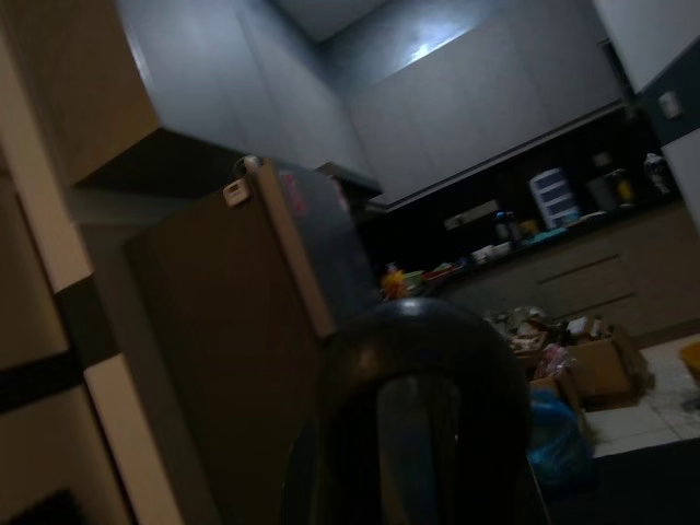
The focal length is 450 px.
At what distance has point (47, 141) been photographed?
121.9 cm

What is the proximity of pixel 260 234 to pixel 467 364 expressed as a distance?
39.26 inches

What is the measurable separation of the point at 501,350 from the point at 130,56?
1.312 meters

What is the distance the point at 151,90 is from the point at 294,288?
2.096 feet

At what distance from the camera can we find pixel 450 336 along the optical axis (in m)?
0.094

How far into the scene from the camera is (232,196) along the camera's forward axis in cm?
108.7

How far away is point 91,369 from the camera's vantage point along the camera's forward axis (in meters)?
1.097

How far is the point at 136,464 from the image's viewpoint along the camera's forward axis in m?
1.068

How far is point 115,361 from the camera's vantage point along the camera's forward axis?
42.29 inches

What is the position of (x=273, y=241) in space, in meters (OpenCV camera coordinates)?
(-0.186, -0.040, 1.047)

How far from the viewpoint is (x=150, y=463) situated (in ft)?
3.459

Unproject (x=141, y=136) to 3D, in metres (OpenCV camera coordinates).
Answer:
(-0.541, -0.313, 1.131)

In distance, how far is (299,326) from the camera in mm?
1032

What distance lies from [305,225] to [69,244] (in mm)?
624

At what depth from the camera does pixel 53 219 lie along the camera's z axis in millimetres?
1169

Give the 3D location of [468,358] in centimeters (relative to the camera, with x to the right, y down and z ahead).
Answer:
(2.4, 2.1, 9.1)
